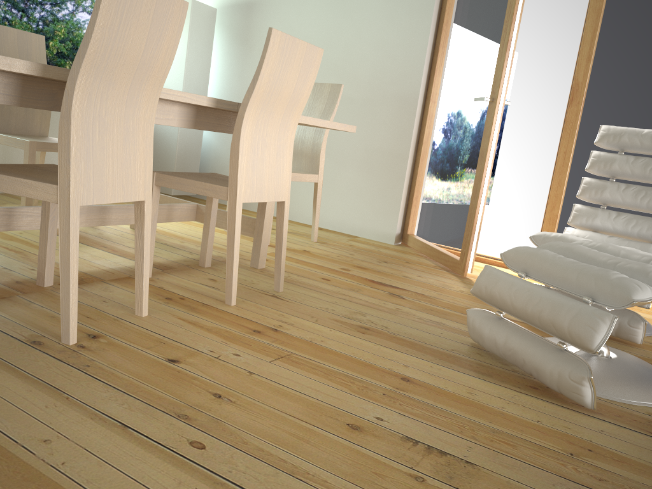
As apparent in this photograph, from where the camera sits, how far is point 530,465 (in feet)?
4.26

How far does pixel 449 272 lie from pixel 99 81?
7.66 ft

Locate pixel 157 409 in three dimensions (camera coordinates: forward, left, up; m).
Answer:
(1.30, 0.39, -0.42)

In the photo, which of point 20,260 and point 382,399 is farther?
point 20,260

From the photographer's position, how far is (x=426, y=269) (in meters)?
3.32

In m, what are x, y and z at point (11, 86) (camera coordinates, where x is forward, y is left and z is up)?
(1.62, 0.90, 0.40)

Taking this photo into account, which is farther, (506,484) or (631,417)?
(631,417)

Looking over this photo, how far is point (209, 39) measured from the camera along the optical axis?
448 cm

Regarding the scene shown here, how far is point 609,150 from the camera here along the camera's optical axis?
341cm

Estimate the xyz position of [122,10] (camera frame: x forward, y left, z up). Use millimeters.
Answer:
(1494, 539, 575)

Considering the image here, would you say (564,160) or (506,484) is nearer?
(506,484)

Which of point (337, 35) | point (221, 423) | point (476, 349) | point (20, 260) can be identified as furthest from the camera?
point (337, 35)

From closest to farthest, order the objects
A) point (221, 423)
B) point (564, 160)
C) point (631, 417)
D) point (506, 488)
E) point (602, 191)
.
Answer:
1. point (506, 488)
2. point (221, 423)
3. point (631, 417)
4. point (602, 191)
5. point (564, 160)

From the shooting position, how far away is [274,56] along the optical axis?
2009 mm

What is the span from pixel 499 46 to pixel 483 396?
215cm

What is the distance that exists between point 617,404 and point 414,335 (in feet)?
2.25

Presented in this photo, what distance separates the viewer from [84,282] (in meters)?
2.14

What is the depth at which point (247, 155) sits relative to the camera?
2.10m

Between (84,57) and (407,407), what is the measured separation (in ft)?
4.08

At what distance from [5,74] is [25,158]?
4.66 ft

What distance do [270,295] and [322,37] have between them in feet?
8.28

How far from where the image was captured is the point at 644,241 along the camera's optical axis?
2873 millimetres

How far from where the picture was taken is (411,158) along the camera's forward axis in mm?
3953
